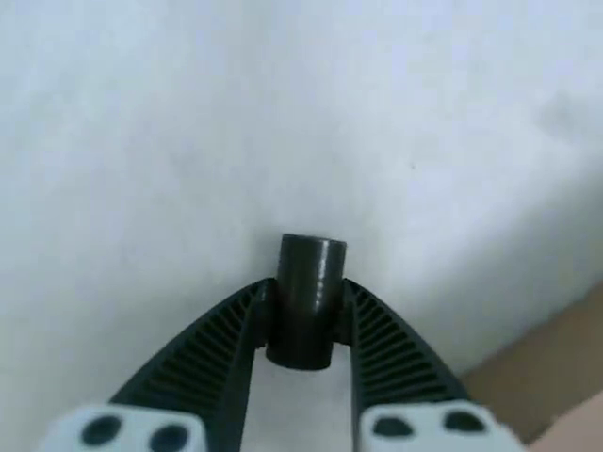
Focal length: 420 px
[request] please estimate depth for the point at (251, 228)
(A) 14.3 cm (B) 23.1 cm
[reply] (A) 14.3 cm
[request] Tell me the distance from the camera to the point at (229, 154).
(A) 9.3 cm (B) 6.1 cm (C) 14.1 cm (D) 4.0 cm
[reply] (C) 14.1 cm
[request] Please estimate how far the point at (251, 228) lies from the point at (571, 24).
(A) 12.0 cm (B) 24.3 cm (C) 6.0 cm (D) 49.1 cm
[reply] (A) 12.0 cm
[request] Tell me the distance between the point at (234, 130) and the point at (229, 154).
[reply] 0.8 cm.
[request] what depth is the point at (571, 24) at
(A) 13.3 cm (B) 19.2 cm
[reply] (A) 13.3 cm
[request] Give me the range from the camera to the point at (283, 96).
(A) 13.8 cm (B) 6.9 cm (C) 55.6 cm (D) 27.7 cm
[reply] (A) 13.8 cm
